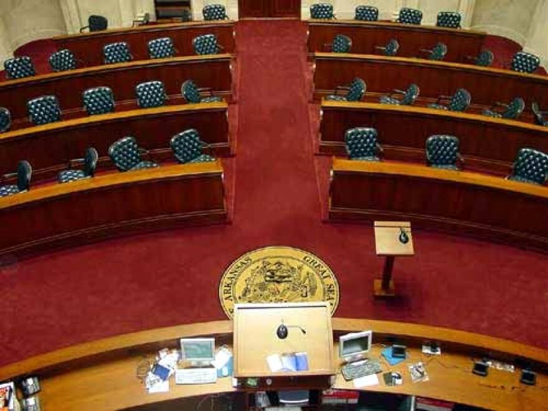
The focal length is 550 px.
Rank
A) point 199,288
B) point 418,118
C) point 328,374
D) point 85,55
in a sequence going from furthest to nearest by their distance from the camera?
point 85,55, point 418,118, point 199,288, point 328,374

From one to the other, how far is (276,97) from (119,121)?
2599mm

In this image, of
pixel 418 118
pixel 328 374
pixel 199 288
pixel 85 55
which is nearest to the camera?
pixel 328 374

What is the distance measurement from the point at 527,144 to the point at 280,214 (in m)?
3.22

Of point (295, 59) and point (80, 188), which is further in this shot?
point (295, 59)

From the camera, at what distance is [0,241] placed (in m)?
5.74

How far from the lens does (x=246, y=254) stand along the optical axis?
597cm

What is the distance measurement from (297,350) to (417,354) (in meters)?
1.15

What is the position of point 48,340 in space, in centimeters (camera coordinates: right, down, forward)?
(-211, 126, 513)

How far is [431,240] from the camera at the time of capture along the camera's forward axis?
618 cm

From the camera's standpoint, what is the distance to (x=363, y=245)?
240 inches

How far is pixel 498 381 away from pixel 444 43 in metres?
6.28

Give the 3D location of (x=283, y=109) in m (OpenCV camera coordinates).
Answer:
(0.14, -1.43, 8.20)

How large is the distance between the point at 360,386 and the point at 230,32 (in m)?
6.62

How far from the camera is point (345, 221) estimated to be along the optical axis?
20.9 feet

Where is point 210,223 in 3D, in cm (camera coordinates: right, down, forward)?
(-74, 21, 638)

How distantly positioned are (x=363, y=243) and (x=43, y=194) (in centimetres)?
345

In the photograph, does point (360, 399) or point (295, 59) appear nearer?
point (360, 399)

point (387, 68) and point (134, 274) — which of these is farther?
point (387, 68)

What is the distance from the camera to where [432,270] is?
5809 mm

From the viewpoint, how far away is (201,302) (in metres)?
5.46

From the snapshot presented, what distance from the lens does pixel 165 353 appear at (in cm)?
454

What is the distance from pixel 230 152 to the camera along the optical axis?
7371mm
